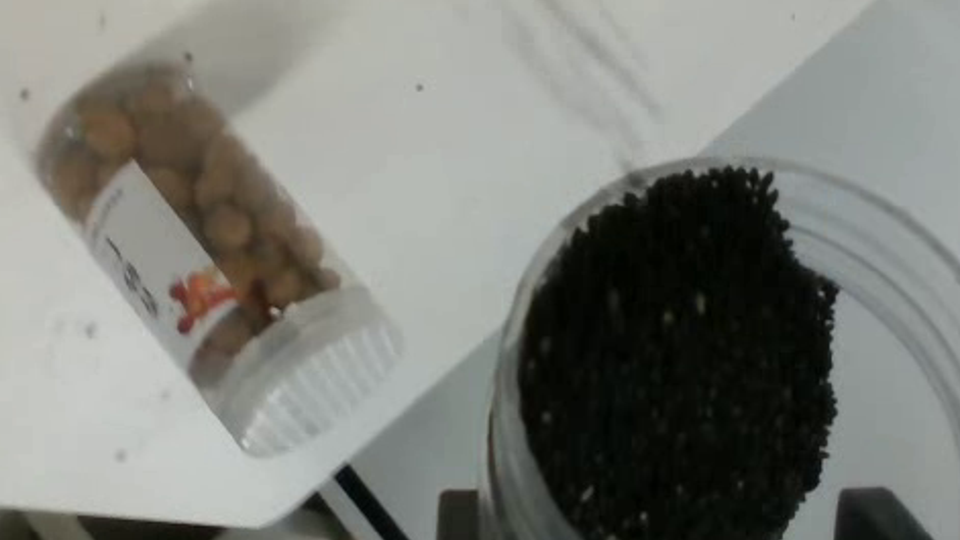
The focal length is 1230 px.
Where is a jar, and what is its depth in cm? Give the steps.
Pixel: (212, 253)
Edges: (84, 89), (343, 417)
Span in the image = √((343 − 84)² + (417 − 89)²) = 418 px
True span ≈ 13.4 cm
Depth = focal length × true span ÷ span in the image = 1230 × 13.4 ÷ 418 = 39.4 cm
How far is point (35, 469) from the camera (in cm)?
58.4
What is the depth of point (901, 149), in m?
1.07
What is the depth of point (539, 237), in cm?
80.0
